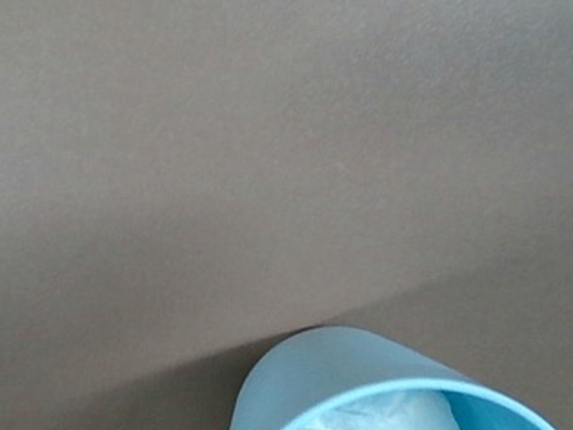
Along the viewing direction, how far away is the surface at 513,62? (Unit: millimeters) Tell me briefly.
About 200mm from the camera.
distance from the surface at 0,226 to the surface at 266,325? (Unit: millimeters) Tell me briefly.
Looks like 80mm.
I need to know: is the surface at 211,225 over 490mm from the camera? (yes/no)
No.
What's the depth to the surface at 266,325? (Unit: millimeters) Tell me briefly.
205mm.
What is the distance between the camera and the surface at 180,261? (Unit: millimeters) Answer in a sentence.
The camera is 200mm from the surface at 180,261.
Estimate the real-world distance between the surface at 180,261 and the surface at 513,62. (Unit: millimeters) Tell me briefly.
Roughly 109mm in a straight line.
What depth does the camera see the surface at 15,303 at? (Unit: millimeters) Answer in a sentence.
The camera is 197mm from the surface at 15,303.
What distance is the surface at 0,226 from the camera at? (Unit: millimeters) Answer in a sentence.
I'd estimate 194mm.
